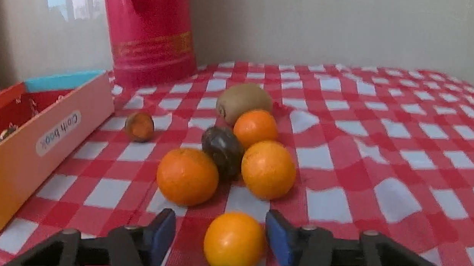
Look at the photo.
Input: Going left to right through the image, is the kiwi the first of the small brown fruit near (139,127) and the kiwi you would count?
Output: No
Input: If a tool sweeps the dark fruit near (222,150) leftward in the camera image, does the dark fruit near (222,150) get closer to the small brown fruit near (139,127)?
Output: Yes
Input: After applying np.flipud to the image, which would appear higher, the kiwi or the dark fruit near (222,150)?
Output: The dark fruit
